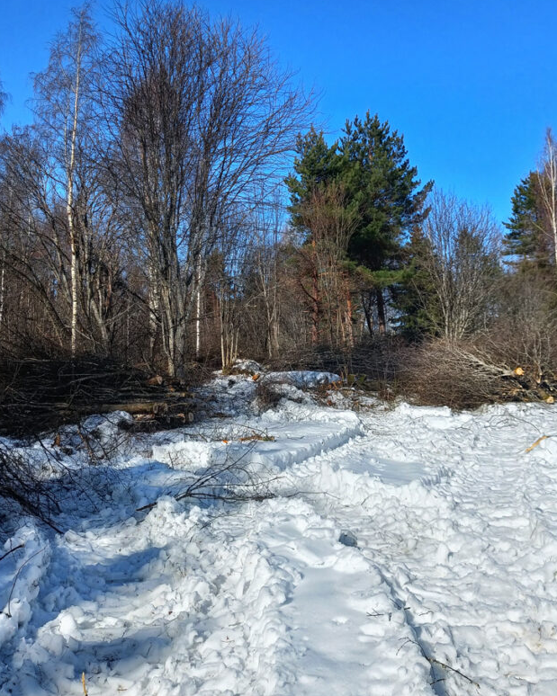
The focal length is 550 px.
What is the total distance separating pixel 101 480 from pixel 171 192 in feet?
20.8

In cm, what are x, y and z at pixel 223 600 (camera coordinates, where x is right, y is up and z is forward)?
(-41, -188, 424)

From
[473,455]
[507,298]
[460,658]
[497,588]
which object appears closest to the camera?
[460,658]

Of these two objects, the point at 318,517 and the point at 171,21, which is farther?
the point at 171,21

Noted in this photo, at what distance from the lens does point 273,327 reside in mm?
23932

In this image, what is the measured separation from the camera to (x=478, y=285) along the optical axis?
2498 cm

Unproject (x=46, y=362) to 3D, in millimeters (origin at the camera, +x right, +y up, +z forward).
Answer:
(-4055, -248, 9708)

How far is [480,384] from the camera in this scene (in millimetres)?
13881

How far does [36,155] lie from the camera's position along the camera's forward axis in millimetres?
15440

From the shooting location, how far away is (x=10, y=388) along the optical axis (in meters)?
9.06

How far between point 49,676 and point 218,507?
3.25m

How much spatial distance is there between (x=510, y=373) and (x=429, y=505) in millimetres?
8641

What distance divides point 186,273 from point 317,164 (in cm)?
1665

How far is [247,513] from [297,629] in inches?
110

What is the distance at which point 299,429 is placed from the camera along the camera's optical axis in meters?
10.7

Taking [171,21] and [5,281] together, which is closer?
[171,21]

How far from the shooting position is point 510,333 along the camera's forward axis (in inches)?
580

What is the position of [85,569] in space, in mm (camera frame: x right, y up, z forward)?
(-1599, -1836, 4709)

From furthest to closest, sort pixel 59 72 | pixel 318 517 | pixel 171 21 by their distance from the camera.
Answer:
pixel 59 72 > pixel 171 21 > pixel 318 517

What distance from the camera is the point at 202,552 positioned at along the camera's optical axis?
16.9ft

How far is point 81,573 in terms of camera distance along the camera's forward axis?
461 centimetres

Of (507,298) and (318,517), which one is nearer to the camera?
(318,517)

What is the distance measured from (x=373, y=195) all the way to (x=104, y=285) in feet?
52.5
